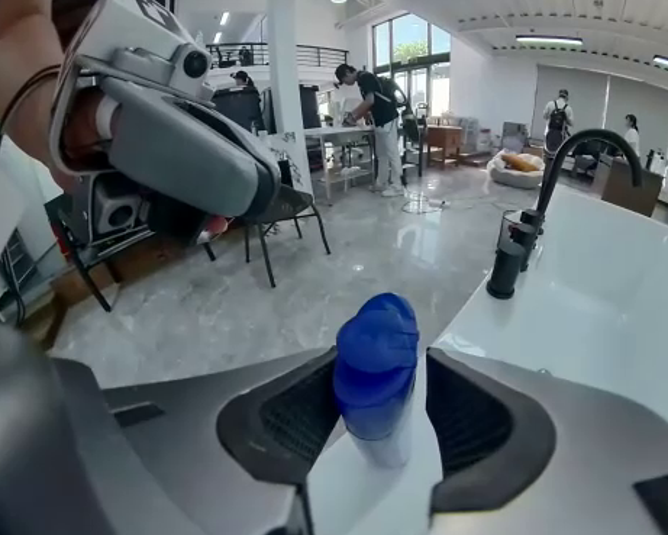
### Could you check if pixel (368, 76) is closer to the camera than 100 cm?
no

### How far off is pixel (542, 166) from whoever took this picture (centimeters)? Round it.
That's 211 cm.

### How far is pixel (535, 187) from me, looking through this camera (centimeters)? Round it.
Estimated at 226 cm.

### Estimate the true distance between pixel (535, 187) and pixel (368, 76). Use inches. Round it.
~114 in

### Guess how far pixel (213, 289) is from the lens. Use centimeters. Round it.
Roughly 145 cm from the viewpoint.

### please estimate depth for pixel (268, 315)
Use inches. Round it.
Around 47 in.

